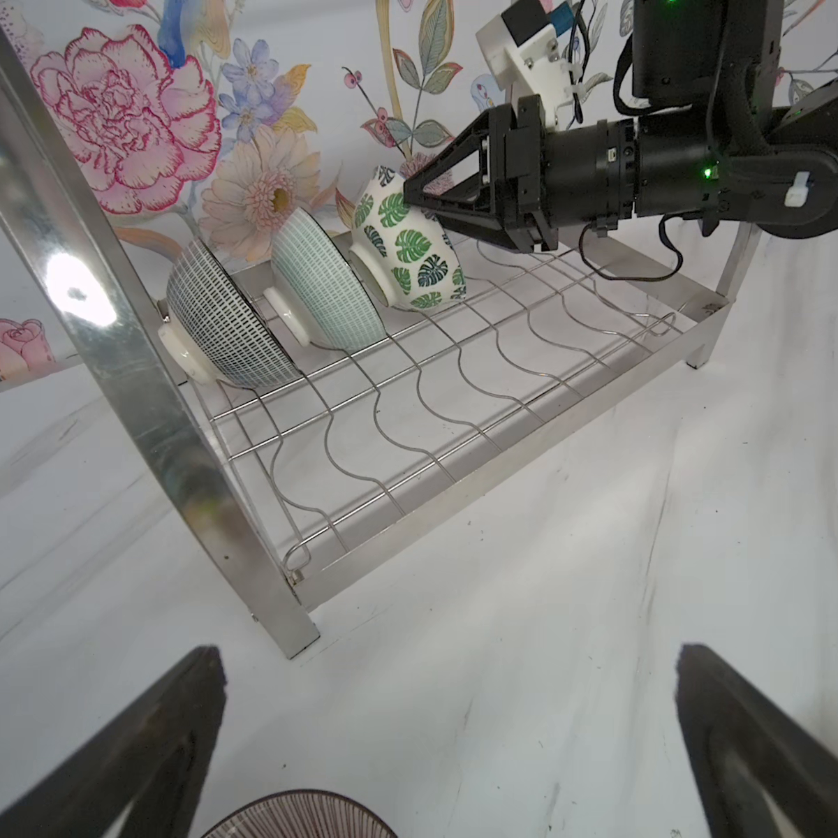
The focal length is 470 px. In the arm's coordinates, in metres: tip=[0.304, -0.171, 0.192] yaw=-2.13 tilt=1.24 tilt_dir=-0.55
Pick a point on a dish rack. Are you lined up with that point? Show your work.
Dish rack: at (362, 452)
Going straight down, the gripper lands at: (463, 807)
Gap right in the picture ≈ -0.072 m
Gap up in the picture ≈ 0.204 m
Picture right, in the arm's axes = (cos(yaw), sin(yaw)) = (cos(-2.13), sin(-2.13)) = (-0.531, -0.848)
Picture up, in the arm's axes = (-sin(yaw), cos(yaw)) = (0.848, -0.531)
Move = gap right × picture right + gap up × picture up = -0.072 × (-0.531, -0.848) + 0.204 × (0.848, -0.531) = (0.211, -0.047) m
Target = tip + move = (0.304, -0.171) + (0.211, -0.047) = (0.515, -0.218) m
Distance to move = √(0.211² + (-0.047)²) = 0.216 m
Lined up (within 0.02 m)? 0.216 ≥ 0.02, so no
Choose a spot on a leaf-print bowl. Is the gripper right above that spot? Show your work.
Leaf-print bowl: at (403, 254)
Going straight down, the gripper lands at: (463, 807)
Gap right in the picture ≈ -0.034 m
Gap up in the picture ≈ 0.295 m
Picture right, in the arm's axes = (cos(yaw), sin(yaw)) = (cos(-2.13), sin(-2.13)) = (-0.531, -0.848)
Picture up, in the arm's axes = (-sin(yaw), cos(yaw)) = (0.848, -0.531)
Move = gap right × picture right + gap up × picture up = -0.034 × (-0.531, -0.848) + 0.295 × (0.848, -0.531) = (0.268, -0.128) m
Target = tip + move = (0.304, -0.171) + (0.268, -0.128) = (0.572, -0.299) m
Distance to move = √(0.268² + (-0.128)²) = 0.297 m
Lined up (within 0.02 m)? 0.297 ≥ 0.02, so no
